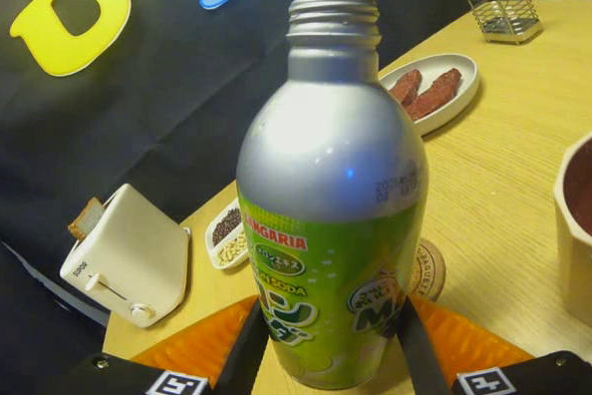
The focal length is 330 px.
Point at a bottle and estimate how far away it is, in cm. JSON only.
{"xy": [332, 199], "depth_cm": 8.3}
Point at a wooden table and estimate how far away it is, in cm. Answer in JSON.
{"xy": [582, 70], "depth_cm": 29.5}
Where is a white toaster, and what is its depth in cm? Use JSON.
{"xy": [130, 253], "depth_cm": 32.8}
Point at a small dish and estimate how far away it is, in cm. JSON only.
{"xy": [229, 238], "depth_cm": 41.4}
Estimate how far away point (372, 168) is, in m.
0.085
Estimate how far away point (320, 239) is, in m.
0.087
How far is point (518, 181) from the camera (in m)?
0.248
